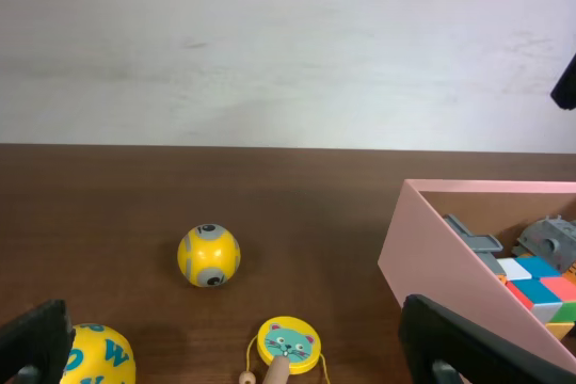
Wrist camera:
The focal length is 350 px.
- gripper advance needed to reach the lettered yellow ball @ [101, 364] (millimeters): 62
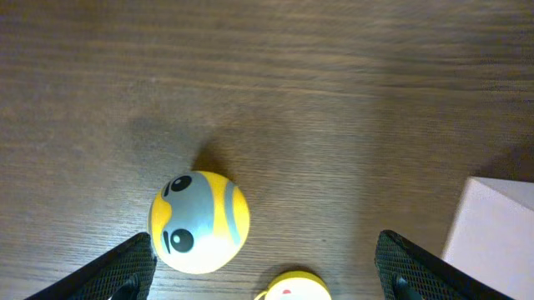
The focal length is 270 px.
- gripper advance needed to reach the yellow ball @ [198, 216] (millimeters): 39
